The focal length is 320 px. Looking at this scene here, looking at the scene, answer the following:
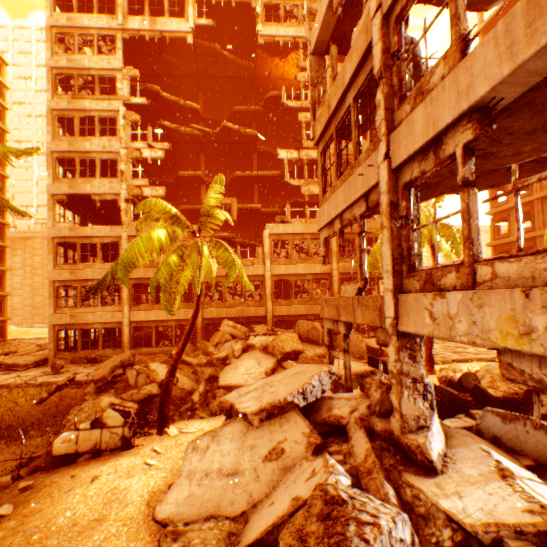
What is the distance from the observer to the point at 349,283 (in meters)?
8.79

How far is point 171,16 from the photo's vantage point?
26.6 m

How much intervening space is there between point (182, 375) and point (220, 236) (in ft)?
36.4

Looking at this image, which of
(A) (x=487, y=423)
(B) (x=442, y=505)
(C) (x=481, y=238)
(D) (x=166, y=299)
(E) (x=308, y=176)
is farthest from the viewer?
(C) (x=481, y=238)

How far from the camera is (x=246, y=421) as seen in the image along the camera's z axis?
758 cm

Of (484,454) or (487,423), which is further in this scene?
(487,423)

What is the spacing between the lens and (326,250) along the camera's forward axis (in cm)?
1090

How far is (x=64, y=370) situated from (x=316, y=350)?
15.3 meters

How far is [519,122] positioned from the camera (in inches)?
199

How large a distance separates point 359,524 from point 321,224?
862cm

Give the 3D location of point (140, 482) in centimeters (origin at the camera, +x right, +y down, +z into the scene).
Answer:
(-285, 447, 651)

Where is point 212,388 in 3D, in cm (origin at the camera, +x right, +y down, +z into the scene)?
(-298, 559, 1511)

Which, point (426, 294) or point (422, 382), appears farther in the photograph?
point (422, 382)

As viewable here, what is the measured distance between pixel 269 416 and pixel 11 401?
43.4ft

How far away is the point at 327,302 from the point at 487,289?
248 inches

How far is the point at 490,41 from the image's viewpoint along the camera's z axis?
156 inches

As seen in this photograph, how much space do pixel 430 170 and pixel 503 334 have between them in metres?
2.82

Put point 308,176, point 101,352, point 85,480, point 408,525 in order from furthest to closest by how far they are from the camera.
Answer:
point 308,176
point 101,352
point 85,480
point 408,525

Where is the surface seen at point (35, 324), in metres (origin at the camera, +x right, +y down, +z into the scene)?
(-46.14, 9.93, 59.48)

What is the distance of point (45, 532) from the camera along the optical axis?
18.0 feet

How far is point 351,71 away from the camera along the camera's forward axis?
26.5 feet

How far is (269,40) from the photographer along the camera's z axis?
2516 centimetres

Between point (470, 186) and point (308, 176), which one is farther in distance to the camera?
point (308, 176)
